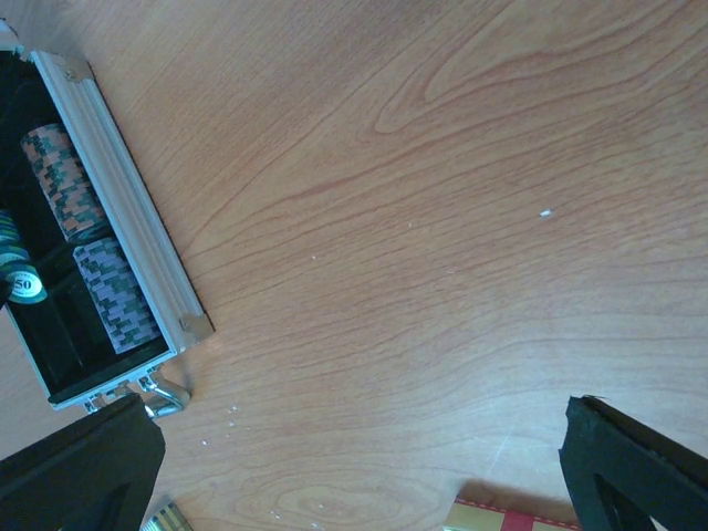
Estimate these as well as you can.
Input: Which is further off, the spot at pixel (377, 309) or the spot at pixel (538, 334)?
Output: The spot at pixel (377, 309)
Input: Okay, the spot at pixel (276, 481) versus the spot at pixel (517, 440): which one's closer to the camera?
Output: The spot at pixel (517, 440)
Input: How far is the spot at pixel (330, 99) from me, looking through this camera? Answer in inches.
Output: About 8.0 inches
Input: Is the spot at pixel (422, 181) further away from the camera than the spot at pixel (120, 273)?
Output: No
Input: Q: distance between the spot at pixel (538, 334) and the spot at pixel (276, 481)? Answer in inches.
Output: About 8.2 inches
